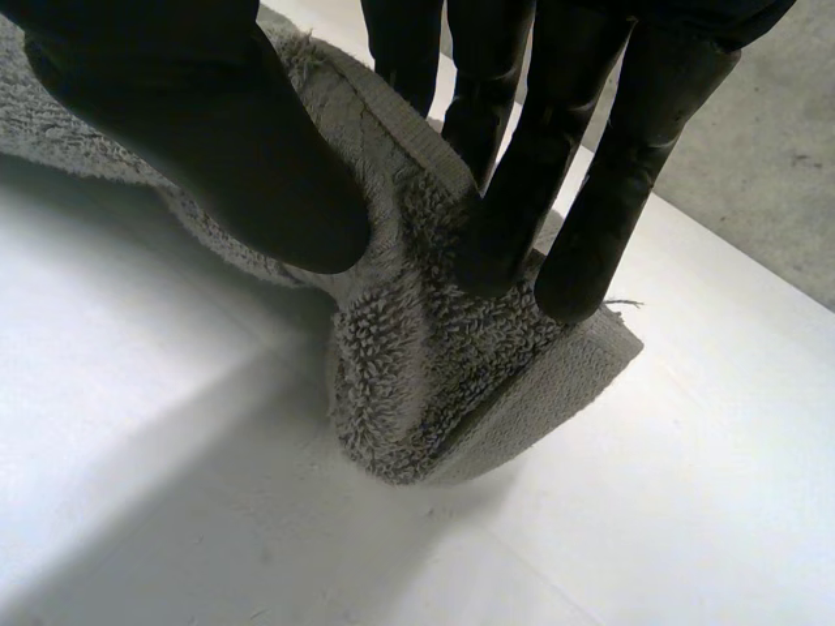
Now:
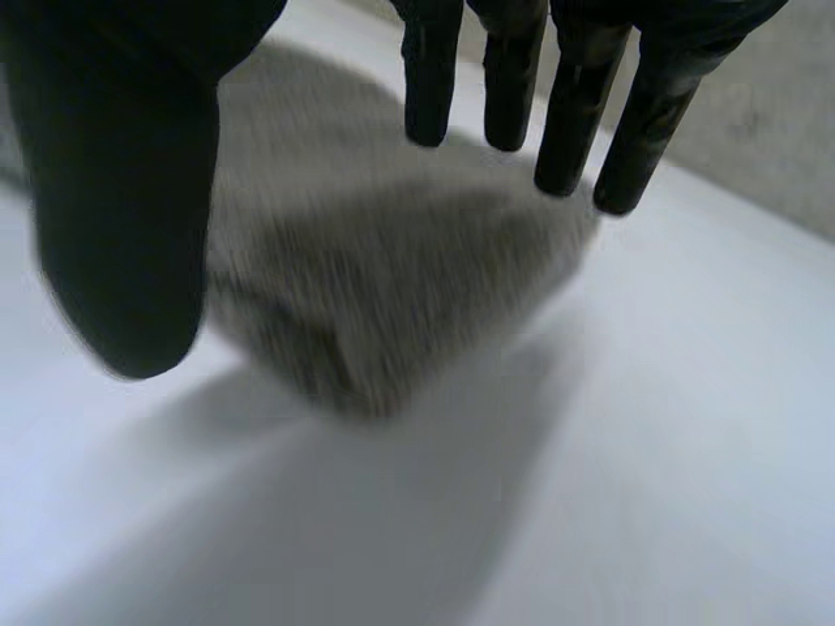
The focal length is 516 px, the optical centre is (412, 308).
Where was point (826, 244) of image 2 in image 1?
[669, 198]
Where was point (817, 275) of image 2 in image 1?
[652, 226]
